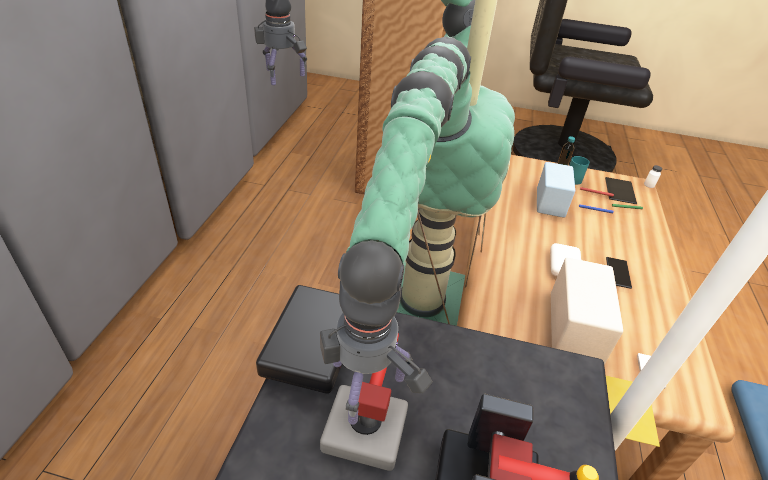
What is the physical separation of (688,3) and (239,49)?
2.73m

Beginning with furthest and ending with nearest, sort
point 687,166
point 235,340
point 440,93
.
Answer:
point 687,166 > point 235,340 > point 440,93

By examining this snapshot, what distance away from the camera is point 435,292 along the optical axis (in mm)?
1766

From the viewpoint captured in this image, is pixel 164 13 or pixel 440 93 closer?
pixel 440 93

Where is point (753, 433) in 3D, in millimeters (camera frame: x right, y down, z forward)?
(1270, 665, 1732)

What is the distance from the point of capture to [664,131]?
3618 mm

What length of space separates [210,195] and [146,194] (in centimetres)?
44.2

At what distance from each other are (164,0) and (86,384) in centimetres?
136.4

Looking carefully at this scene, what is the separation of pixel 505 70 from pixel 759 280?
2069mm

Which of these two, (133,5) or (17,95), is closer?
(17,95)

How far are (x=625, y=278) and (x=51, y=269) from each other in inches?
71.89

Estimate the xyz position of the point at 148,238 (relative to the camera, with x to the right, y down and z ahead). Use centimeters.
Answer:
(-93.7, -0.6, 200.4)

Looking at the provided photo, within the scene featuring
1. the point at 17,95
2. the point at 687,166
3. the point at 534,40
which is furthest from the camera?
the point at 687,166

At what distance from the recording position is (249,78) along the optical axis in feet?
8.44

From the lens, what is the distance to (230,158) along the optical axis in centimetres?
248.3

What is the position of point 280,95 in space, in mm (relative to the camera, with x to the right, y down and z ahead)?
(-618, -863, 3008)

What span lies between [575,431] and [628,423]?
0.350ft

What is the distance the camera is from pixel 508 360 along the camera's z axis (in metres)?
1.04

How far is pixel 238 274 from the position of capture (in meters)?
2.21

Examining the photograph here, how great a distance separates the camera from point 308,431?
0.89 metres

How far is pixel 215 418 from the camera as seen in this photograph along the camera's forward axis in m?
1.69

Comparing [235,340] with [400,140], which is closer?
[400,140]

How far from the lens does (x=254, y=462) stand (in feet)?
2.76
